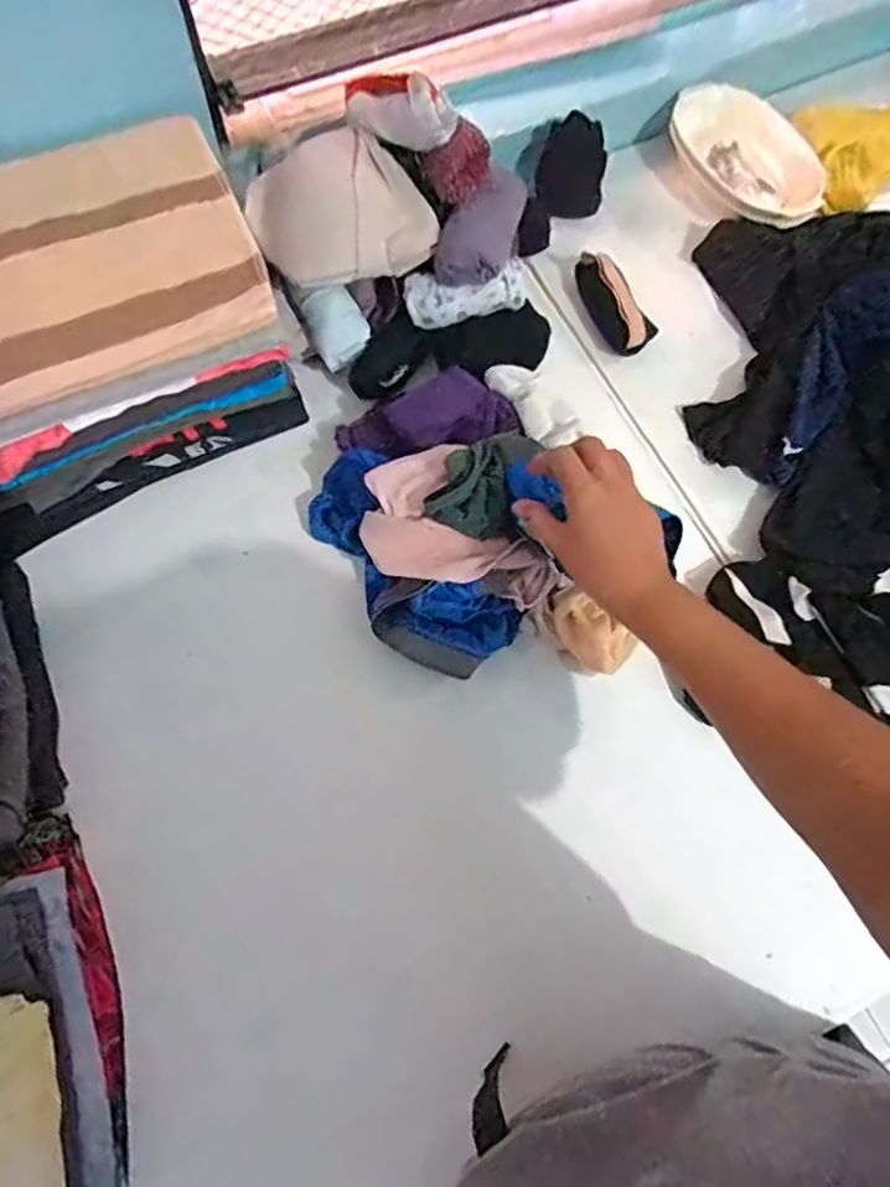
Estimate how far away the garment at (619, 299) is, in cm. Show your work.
Edges: (581, 253), (641, 350)
True size: about 11.2 cm
Size in the image = sqrt((641 - 581)^2 + (350 - 253)^2) = 114 px
Focal length: about 690 px
Distance from the camera = focal length * true size / size in the image = 690 * 11.2 / 114 = 67.8 cm
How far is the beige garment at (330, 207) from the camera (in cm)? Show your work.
Edges: (301, 141), (401, 276)
True size: about 14.1 cm
Size in the image = sqrt((401 - 301)^2 + (276 - 141)^2) = 168 px
Distance from the camera = focal length * true size / size in the image = 690 * 14.1 / 168 = 57.9 cm
